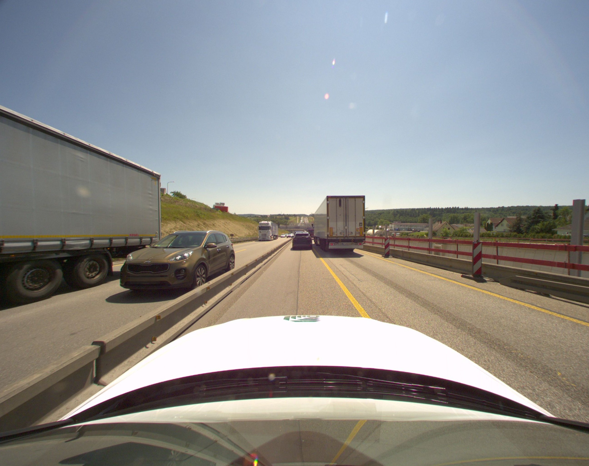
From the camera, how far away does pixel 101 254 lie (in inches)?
257

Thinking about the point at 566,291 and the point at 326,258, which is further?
the point at 326,258

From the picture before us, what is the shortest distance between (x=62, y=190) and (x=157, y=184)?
3714 millimetres

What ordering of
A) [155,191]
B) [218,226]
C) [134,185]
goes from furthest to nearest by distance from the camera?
[218,226] > [155,191] > [134,185]

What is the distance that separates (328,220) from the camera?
1465cm

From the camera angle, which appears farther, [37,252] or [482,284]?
[482,284]

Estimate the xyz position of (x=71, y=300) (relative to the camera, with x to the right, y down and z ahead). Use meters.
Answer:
(-5.19, 1.55, 5.03)

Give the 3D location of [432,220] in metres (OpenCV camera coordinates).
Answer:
(11.46, -0.92, 18.84)

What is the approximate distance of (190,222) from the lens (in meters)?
36.1

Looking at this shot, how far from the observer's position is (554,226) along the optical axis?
2360 inches

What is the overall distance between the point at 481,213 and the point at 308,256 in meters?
11.1

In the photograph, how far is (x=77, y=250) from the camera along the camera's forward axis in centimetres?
585

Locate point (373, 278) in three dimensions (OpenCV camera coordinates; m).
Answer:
(2.46, 1.50, 7.21)

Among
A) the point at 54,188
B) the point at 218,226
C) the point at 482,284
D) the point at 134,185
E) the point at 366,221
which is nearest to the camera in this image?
the point at 54,188

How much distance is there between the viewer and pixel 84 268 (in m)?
6.02

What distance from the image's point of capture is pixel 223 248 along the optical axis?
7719mm

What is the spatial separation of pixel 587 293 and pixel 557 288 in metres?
0.51

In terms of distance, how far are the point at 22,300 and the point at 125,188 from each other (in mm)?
3872

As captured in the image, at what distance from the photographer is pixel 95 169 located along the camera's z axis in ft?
21.3

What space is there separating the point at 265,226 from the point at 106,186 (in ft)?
131

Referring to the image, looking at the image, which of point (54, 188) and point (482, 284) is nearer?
point (54, 188)

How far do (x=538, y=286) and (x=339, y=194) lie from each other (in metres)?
10.4

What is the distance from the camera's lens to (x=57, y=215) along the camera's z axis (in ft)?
17.5
